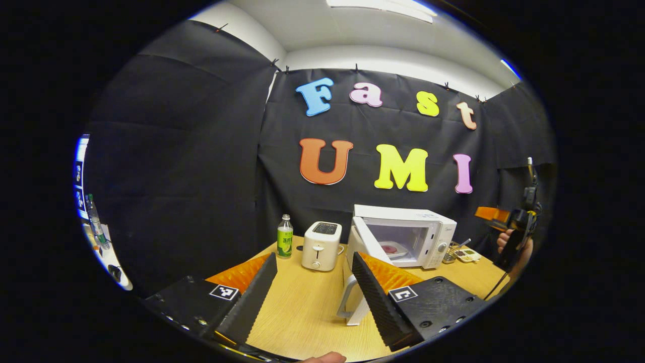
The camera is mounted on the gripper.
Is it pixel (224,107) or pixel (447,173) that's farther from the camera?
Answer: pixel (447,173)
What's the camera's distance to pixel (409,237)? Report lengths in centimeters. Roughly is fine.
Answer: 59
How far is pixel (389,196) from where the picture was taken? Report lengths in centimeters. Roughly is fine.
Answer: 84
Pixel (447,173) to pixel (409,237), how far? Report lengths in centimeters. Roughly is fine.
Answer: 54
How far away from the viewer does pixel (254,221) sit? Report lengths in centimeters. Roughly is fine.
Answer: 87
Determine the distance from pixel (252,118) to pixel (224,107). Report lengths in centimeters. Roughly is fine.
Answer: 19
